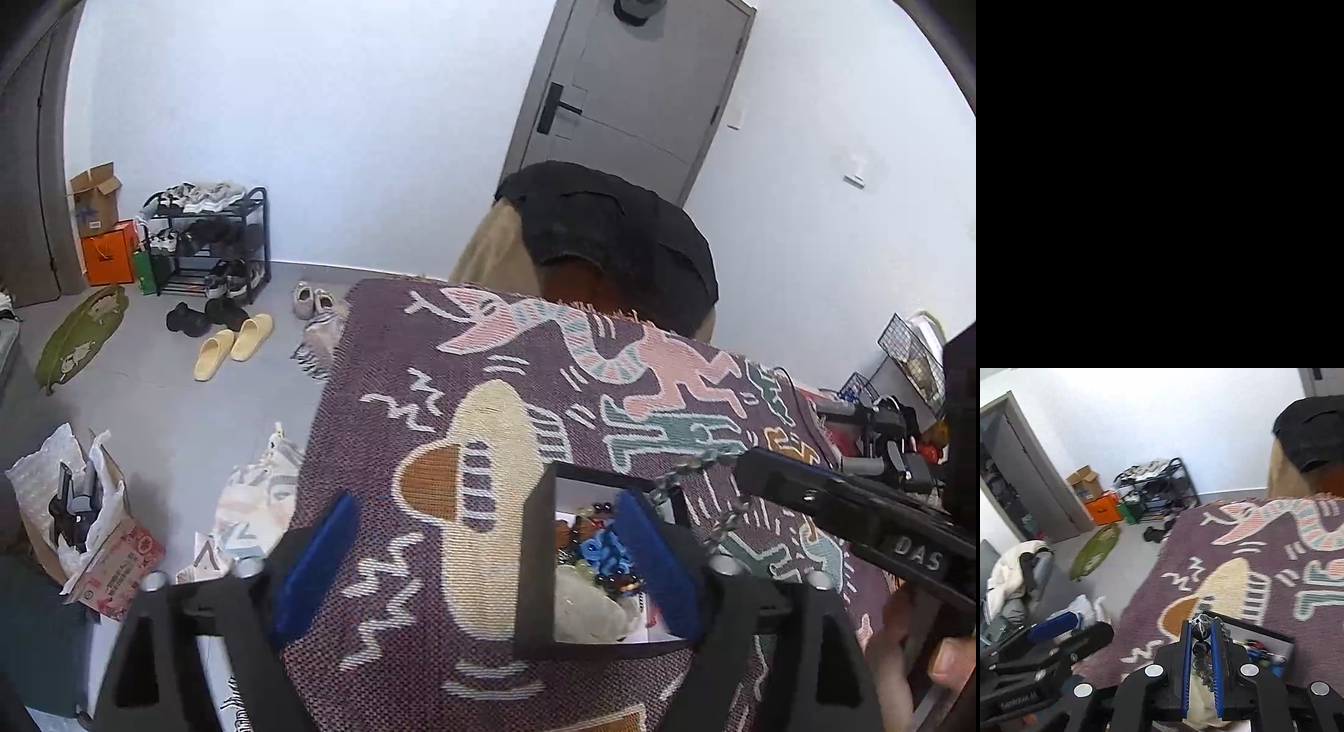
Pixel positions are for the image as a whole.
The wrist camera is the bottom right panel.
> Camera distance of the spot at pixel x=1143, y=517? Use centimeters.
229.7 cm from the camera.
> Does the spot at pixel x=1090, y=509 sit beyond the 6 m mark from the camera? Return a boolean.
False
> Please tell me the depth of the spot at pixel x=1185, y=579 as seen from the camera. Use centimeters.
Maybe 36.7 cm.
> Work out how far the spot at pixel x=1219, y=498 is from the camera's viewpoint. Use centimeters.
188.6 cm or so.
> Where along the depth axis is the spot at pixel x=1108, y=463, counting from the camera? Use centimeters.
Its depth is about 215.6 cm.
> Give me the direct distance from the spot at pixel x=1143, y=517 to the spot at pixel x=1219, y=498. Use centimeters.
Just about 79.3 cm.
